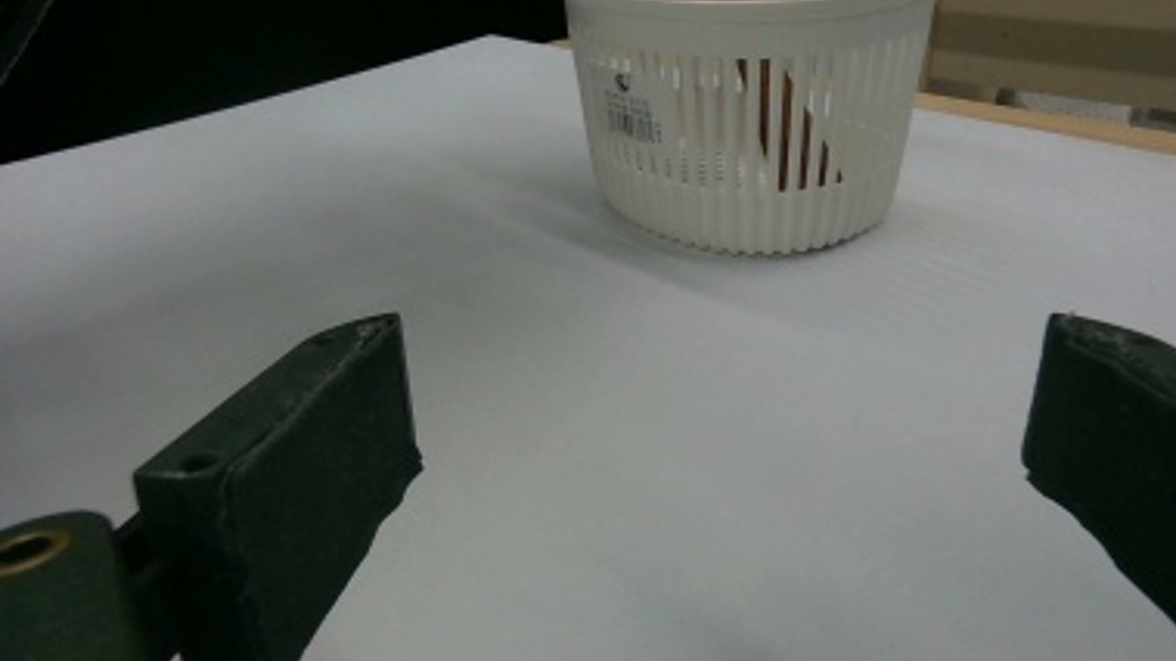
how wide would u say the basket is
Round it. Spell it out. -> Ten centimetres
Along the viewing direction, how far away is the basket? Round it. Spell it out. -> Twenty-four centimetres
how long the basket in real life
Round it. Spell it out. -> Fourteen centimetres
